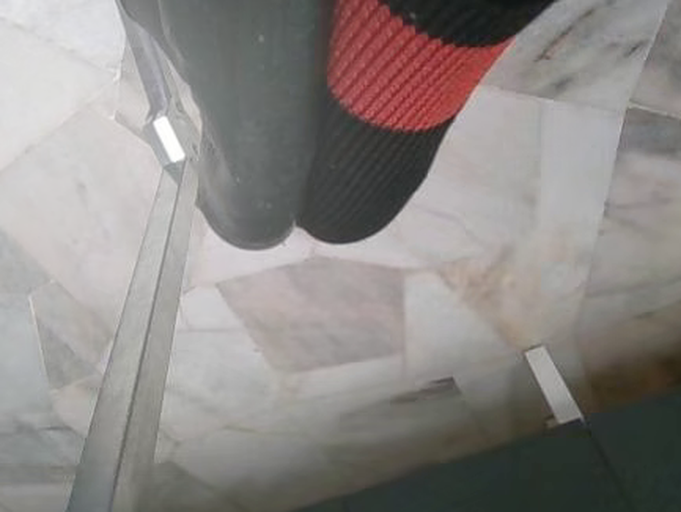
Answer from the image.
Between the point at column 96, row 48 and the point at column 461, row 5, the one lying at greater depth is the point at column 96, row 48.
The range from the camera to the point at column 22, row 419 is 104.5 cm.
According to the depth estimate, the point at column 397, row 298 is 99.4 cm from the camera.
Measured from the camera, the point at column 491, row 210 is 91.6 cm away.
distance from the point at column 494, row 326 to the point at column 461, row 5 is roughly 101.5 cm
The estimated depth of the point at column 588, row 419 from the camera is 89.8 cm.
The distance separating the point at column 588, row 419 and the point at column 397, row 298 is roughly 31.5 cm.
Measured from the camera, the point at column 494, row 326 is 106.9 cm away.
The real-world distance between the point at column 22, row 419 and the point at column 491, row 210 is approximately 84.8 cm.
